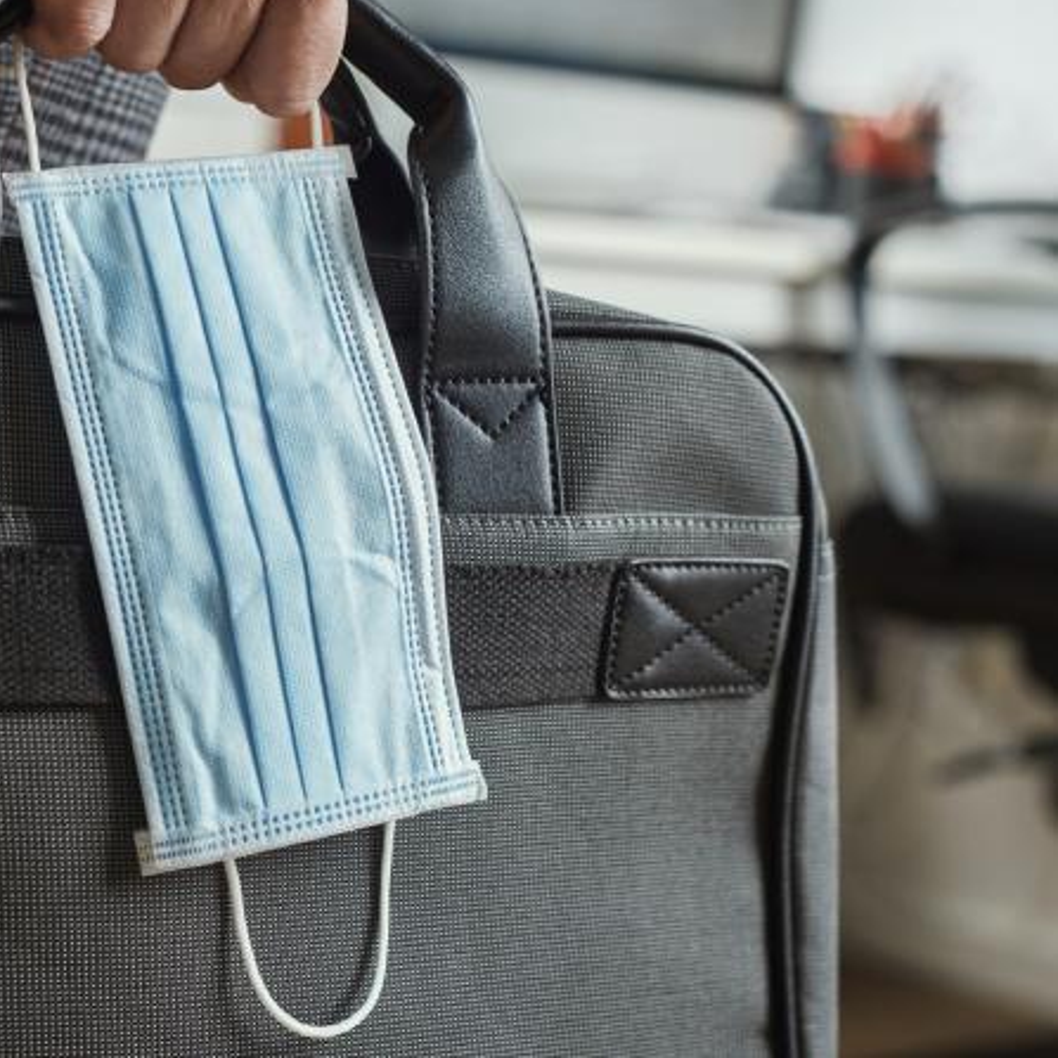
The blue surgical face mask at <252, 505> has a depth from the camera of 72.6 centimetres.
The surface at <218, 611> sits 72.0 centimetres from the camera.
The real-world distance between the surface at <218, 611> and the blue surgical face mask at <252, 505> is approximately 2.9 centimetres.
In camera coordinates, the surface at <573, 597> has a depth of 77.0 centimetres.
The surface at <573, 597> and the surface at <394, 405> sit about 7.6 centimetres from each other.
The distance from the camera to the surface at <197, 521> is 72.1 centimetres.
